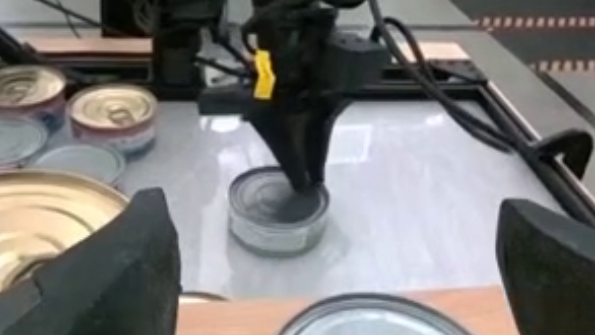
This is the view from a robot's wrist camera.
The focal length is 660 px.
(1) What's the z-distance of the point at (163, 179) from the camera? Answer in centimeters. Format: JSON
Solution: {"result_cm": 63.6}
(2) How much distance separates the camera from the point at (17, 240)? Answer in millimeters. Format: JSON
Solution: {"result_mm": 205}
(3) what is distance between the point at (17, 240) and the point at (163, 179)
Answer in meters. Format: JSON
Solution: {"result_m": 0.434}
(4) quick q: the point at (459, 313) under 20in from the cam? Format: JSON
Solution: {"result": true}
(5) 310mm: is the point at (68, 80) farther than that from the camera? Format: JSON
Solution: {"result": true}
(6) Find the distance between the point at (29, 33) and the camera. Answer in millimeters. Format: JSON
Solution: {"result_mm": 915}
